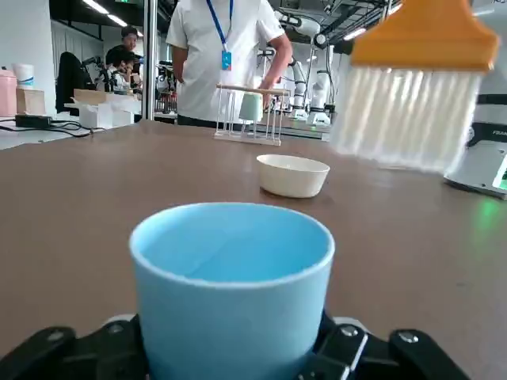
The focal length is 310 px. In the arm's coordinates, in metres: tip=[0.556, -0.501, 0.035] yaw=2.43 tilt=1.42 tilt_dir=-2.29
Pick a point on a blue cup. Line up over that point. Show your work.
Blue cup: at (233, 275)
Spot straight below the gripper: (232, 356)
Gap right in the picture ≈ -0.003 m
Gap up in the picture ≈ -0.013 m (as if seen from straight overhead; perspective puts the point's pixel above the landing spot)
Picture right, in the arm's axes = (cos(yaw), sin(yaw)) = (cos(2.43), sin(2.43)) = (-0.757, 0.653)
Picture up, in the arm's axes = (-sin(yaw), cos(yaw)) = (-0.653, -0.757)
Move = gap right × picture right + gap up × picture up = -0.003 × (-0.757, 0.653) + (-0.013) × (-0.653, -0.757) = (0.011, 0.008) m
Goal = tip + move = (0.556, -0.501) + (0.011, 0.008) = (0.567, -0.493) m
Distance to move = √(0.011² + 0.008²) = 0.014 m
Lined up before the move (within 0.02 m)? 0.014 < 0.02, so yes
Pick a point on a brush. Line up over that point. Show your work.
Brush: at (421, 63)
Spot straight below the gripper: (232, 356)
Gap right in the picture ≈ 0.116 m
Gap up in the picture ≈ 0.108 m
Picture right, in the arm's axes = (cos(yaw), sin(yaw)) = (cos(2.43), sin(2.43)) = (-0.757, 0.653)
Picture up, in the arm's axes = (-sin(yaw), cos(yaw)) = (-0.653, -0.757)
Move = gap right × picture right + gap up × picture up = 0.116 × (-0.757, 0.653) + 0.108 × (-0.653, -0.757) = (-0.158, -0.006) m
Goal = tip + move = (0.556, -0.501) + (-0.158, -0.006) = (0.398, -0.507) m
Distance to move = √((-0.158)² + (-0.006)²) = 0.158 m
Lined up before the move (within 0.02 m)? 0.158 ≥ 0.02, so no
